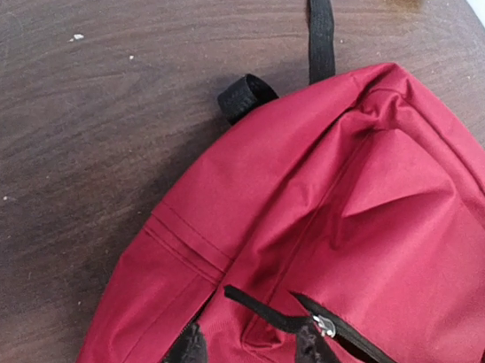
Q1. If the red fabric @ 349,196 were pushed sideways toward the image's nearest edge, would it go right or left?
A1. Right

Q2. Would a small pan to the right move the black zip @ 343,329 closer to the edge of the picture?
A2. No

